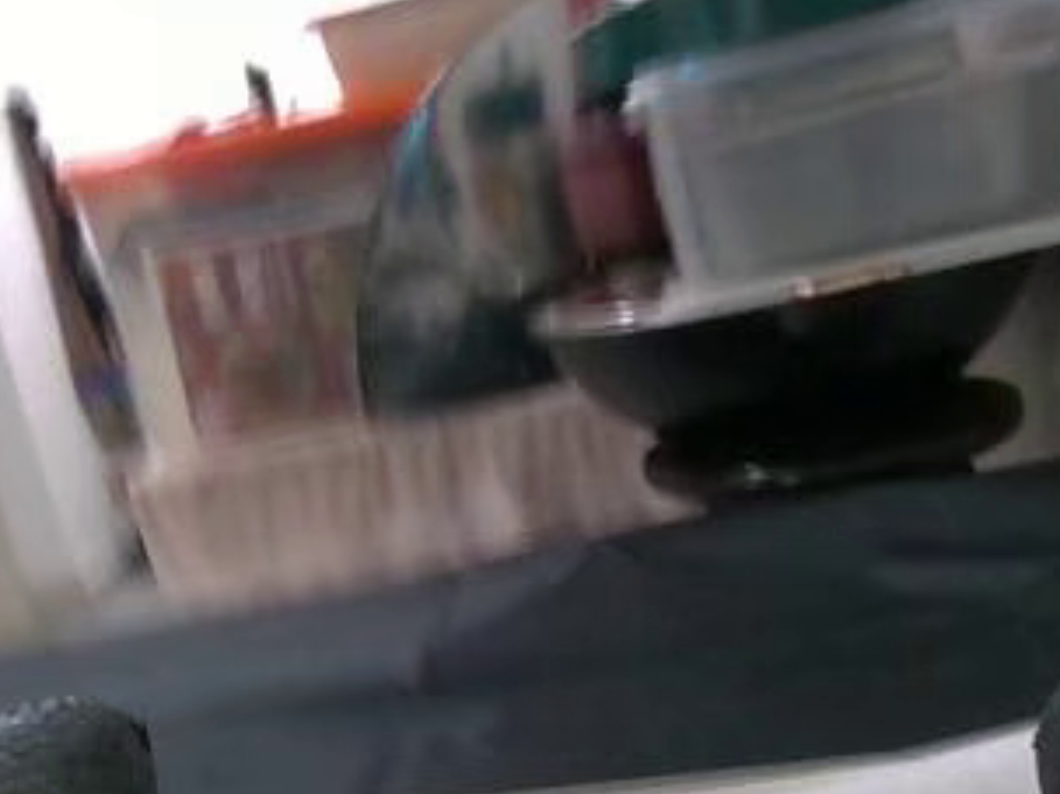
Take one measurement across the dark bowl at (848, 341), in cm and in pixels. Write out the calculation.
Real span ≈ 29.0 cm
Edge pixels: (569, 374), (1003, 324)
Span in pixels = √((1003 − 569)² + (374 − 324)²) = 437 px
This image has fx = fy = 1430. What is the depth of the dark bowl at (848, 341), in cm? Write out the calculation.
Distance = focal length × real span ÷ span in pixels = 1430 × 29.0 ÷ 437 = 94.9 cm
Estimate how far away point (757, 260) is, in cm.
89.2
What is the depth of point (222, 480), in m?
1.307
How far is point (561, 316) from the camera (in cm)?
101.0
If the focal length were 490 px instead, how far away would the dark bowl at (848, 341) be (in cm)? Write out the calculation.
Distance = focal length × real span ÷ span in pixels = 490 × 29.0 ÷ 437 = 32.5 cm
